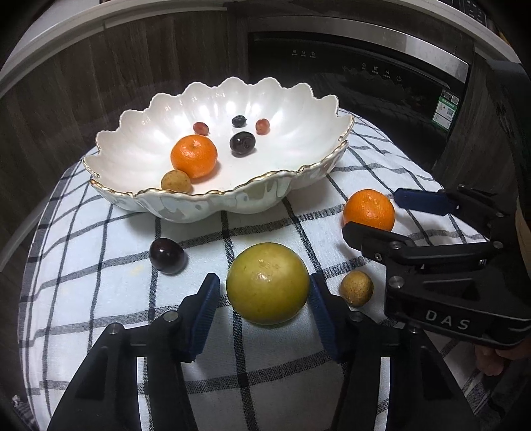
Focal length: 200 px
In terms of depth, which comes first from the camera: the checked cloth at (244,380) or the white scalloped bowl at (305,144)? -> The checked cloth.
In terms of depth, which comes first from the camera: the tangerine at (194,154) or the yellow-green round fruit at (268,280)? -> The yellow-green round fruit.
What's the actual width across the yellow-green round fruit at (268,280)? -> 4.3 centimeters.
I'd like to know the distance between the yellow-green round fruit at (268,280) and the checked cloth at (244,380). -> 6.6 centimeters.
